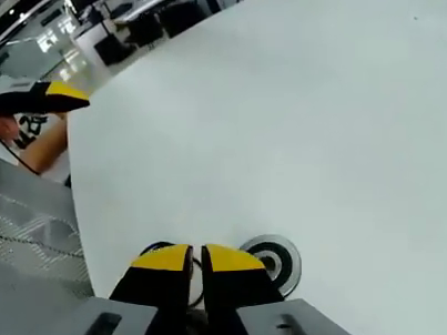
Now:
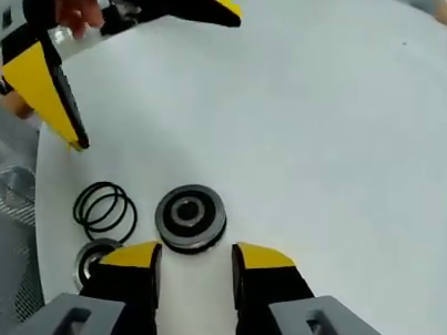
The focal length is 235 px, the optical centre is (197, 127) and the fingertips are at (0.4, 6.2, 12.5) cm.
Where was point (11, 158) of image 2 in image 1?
[40, 216]
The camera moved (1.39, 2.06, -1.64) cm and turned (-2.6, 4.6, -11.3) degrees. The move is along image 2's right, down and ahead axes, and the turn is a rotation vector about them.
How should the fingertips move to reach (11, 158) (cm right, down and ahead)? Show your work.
Match in image 1: (40, 216)
Lens distortion: too large to triangulate
Estimated depth ≈ 21.7 cm
Right of the camera ≈ -22.5 cm
Down from the camera ≈ 3.7 cm
From the fingertips = (right, down, depth) − fingertips = (-22.5, 3.7, 21.7) − (0.4, 6.2, 12.5) = (-22.9, -2.5, 9.2) cm
If I closed now, would that point be between the fingertips? no
